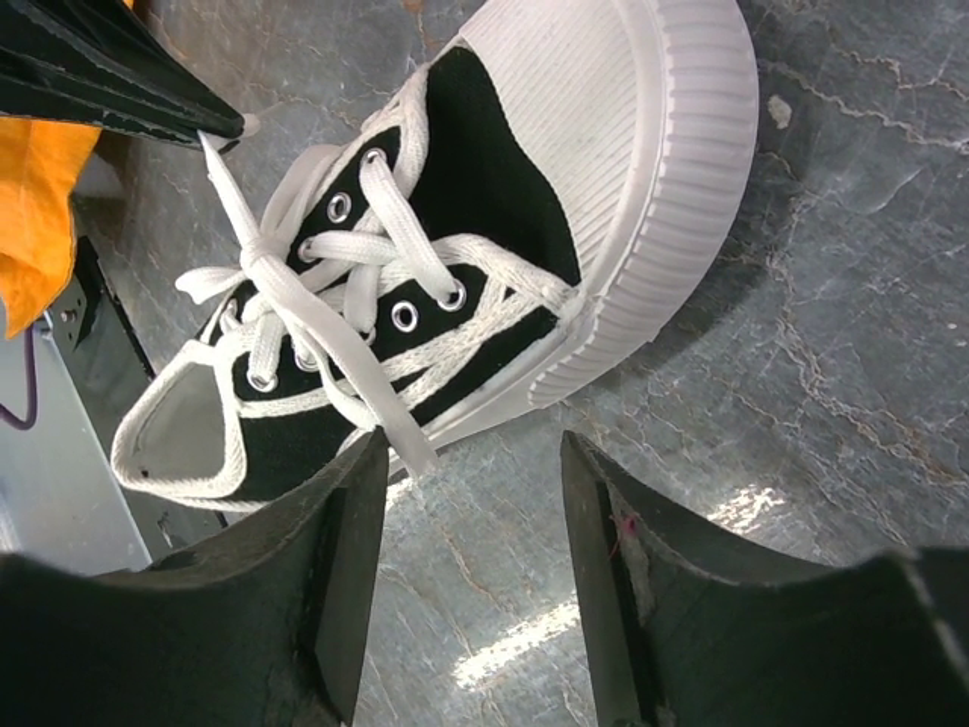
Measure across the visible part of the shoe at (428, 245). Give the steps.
Actual span ~ 9.4 cm
Opposite edges: (370, 119), (509, 418)
Span in pixels = sqrt((509 - 370)**2 + (418 - 119)**2) = 330 px
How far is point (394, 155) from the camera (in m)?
0.158
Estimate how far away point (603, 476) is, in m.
0.110
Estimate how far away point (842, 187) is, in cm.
13.9
